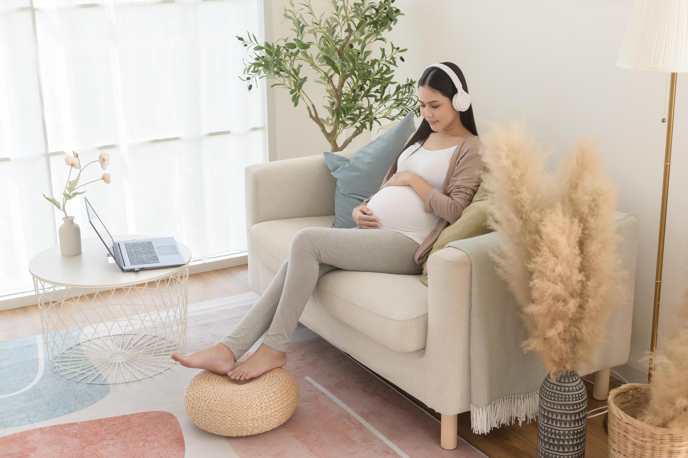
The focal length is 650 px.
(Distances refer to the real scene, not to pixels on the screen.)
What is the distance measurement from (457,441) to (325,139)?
2273 mm

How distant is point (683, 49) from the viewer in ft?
5.72

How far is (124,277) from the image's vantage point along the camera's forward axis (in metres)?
2.35

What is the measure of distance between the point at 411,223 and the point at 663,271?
2.97 feet

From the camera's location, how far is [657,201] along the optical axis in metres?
2.27

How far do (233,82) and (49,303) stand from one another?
151cm

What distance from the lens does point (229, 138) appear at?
3.65 metres

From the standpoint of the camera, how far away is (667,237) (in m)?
2.27

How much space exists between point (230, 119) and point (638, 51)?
234 cm

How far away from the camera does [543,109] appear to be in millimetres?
2639

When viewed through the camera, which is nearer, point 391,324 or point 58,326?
point 391,324

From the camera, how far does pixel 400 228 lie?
241 cm

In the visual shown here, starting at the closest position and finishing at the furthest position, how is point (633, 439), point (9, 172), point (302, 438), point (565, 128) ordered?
point (633, 439) < point (302, 438) < point (565, 128) < point (9, 172)

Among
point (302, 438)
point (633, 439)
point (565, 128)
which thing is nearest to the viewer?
point (633, 439)

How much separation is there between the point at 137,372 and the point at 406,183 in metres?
1.29

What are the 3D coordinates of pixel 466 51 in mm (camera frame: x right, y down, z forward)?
(572, -825, 3010)

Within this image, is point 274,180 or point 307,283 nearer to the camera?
point 307,283

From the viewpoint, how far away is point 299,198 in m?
2.97

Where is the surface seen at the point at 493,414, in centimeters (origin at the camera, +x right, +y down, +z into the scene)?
(47, 58, 203)

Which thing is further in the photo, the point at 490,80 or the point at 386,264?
the point at 490,80

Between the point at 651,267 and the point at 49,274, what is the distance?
85.8 inches

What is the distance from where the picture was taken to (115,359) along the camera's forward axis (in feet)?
8.67

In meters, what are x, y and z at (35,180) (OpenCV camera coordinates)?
(-1.49, -0.24, 3.12)
